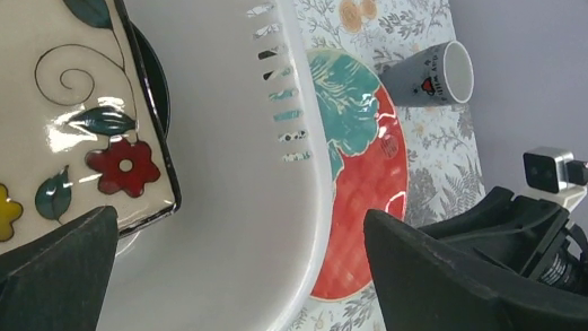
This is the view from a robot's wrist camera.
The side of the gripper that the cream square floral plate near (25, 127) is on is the left.
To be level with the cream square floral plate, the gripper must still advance 3.8 in.
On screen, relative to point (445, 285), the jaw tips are higher.
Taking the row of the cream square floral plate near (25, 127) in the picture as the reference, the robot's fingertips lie below it.
